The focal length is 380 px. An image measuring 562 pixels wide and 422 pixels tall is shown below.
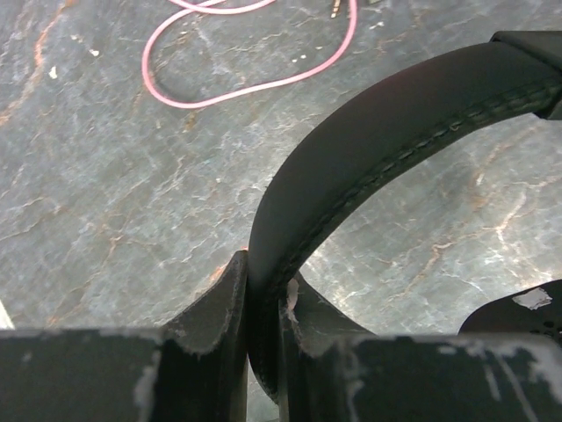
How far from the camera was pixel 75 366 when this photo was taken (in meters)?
0.032

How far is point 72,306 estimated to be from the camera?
1.252ft

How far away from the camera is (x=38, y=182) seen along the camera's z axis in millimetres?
362

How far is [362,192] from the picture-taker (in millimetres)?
84

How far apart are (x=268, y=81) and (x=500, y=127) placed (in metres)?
0.177

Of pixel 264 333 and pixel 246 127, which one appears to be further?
pixel 246 127

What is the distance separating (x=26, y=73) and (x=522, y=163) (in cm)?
42.9

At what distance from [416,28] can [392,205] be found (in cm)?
13.1

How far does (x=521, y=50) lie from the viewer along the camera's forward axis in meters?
0.085

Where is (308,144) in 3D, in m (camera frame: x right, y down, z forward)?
(0.007, -0.018, 0.101)

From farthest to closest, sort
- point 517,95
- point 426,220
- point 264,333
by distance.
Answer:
point 426,220
point 264,333
point 517,95

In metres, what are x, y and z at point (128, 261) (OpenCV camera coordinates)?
(-0.147, 0.049, 0.359)

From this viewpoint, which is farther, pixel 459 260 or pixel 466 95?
pixel 459 260

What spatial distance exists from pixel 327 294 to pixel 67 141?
278 millimetres

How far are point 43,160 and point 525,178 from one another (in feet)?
1.367

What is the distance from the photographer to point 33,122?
351 mm

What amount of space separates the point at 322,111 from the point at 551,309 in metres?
0.198

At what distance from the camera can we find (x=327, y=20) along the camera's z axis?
28.9cm

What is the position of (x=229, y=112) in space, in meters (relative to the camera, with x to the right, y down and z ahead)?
(-0.043, -0.082, 0.315)

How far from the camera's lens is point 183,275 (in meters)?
0.351

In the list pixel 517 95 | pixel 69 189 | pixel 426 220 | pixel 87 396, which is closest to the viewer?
pixel 87 396

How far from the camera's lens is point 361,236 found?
1.031ft

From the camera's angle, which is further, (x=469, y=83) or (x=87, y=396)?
(x=469, y=83)
